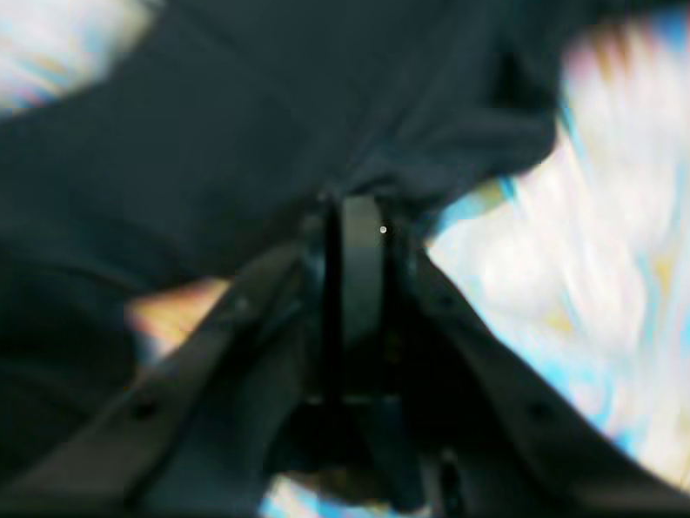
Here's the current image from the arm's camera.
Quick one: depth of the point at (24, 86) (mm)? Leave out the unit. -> 222
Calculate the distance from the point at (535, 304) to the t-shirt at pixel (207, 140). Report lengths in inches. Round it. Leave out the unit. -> 6
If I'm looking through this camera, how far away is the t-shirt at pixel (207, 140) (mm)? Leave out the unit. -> 199
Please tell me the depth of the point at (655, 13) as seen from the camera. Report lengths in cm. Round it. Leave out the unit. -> 18
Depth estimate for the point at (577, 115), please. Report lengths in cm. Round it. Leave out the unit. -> 19
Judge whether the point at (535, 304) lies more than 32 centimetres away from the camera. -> no
